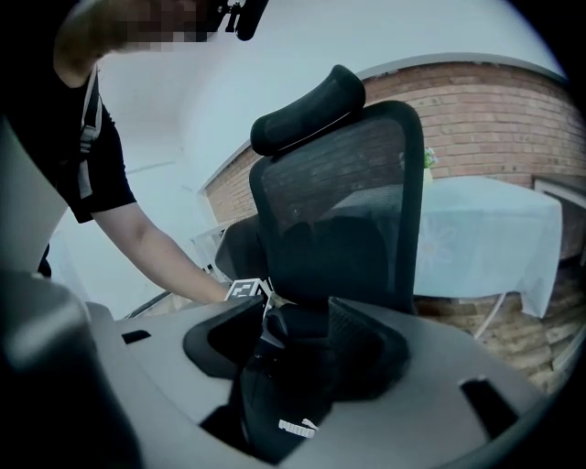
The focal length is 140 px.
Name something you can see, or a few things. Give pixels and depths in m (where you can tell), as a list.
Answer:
- chair (339, 202): 0.305 m
- PUMA-marked bag (285, 404)

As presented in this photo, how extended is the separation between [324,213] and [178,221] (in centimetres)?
242.1

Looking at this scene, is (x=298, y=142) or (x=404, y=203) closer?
(x=404, y=203)

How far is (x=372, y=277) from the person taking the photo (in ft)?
0.89

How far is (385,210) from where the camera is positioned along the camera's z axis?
0.25m

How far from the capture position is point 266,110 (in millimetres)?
834

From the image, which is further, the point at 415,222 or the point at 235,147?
the point at 235,147

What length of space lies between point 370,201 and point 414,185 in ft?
0.30

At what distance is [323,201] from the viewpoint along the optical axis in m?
0.33

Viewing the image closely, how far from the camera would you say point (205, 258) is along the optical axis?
66.89 inches

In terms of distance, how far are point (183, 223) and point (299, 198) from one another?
7.735ft

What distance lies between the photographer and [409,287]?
0.23 metres

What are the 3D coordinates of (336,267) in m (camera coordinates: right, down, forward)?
(0.101, 0.088, 0.319)

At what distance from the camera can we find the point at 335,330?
0.267 feet

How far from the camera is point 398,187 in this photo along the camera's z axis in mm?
226

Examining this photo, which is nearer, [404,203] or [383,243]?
[404,203]

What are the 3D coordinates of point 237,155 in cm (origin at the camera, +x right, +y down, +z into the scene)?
(-56.5, -75.5, 122.1)

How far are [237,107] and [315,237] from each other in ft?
4.63
